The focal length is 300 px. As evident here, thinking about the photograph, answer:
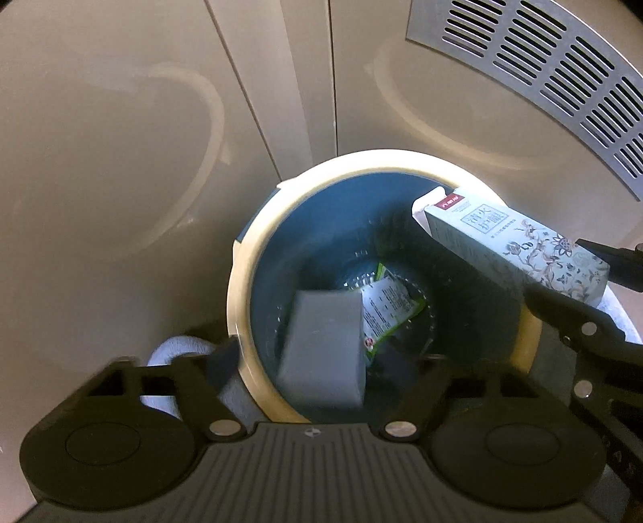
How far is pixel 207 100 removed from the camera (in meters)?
0.189

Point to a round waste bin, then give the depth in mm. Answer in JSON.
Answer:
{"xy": [240, 290], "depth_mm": 270}

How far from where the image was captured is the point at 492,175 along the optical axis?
0.255m

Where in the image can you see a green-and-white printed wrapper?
[388, 306]

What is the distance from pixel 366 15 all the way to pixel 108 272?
0.883ft

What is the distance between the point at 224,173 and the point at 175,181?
0.206 ft

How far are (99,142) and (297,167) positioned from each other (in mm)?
300

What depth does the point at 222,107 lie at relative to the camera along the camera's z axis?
0.681ft

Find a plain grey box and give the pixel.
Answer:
(325, 346)

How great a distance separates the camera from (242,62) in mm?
195

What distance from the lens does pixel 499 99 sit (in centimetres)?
17.0

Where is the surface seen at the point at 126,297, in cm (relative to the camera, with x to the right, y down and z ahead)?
(-15.4, 2.4, 20.8)

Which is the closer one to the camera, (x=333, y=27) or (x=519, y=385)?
(x=519, y=385)

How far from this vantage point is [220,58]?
0.173 metres

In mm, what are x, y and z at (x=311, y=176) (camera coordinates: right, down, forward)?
(-4, -92, 291)

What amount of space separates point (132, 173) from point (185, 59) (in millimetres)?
83

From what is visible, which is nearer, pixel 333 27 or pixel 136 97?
pixel 136 97

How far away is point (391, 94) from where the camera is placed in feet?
0.776

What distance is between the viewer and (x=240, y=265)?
0.906 feet

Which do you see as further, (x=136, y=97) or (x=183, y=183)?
(x=183, y=183)
